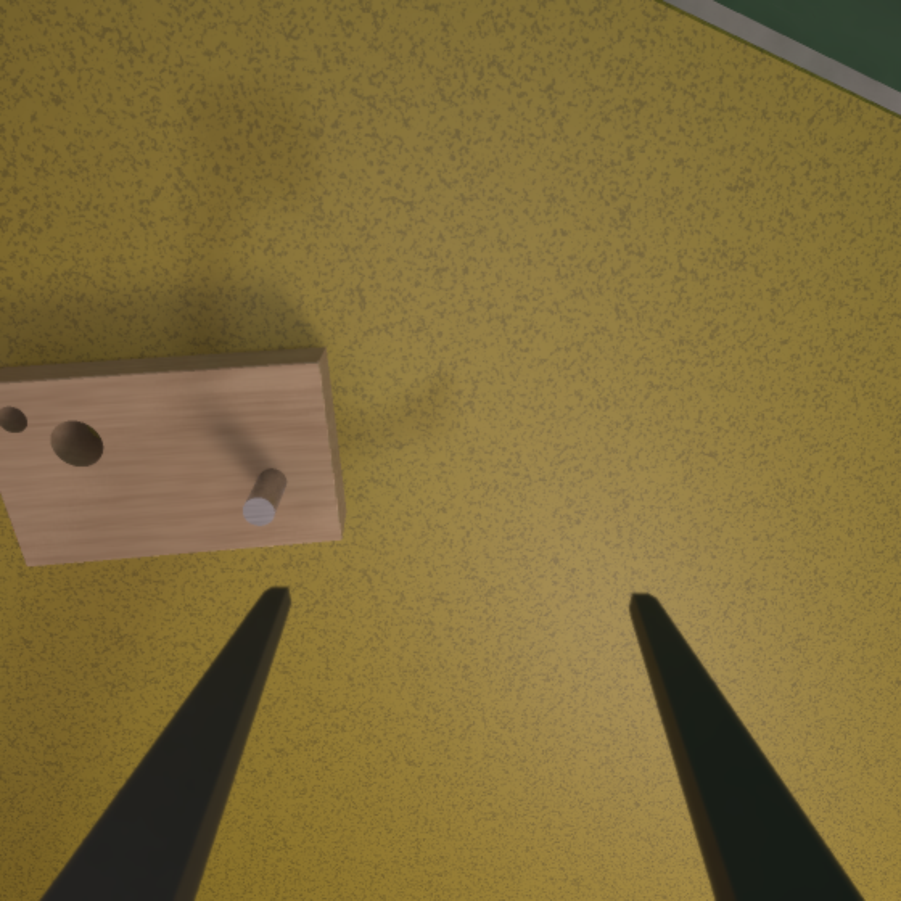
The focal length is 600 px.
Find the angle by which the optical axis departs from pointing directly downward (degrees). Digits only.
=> 22
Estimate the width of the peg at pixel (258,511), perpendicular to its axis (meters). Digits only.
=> 0.011
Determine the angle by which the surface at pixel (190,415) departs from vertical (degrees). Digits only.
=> 90
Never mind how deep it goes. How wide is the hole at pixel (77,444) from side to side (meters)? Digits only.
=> 0.018
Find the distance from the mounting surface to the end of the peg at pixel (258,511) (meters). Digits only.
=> 0.025
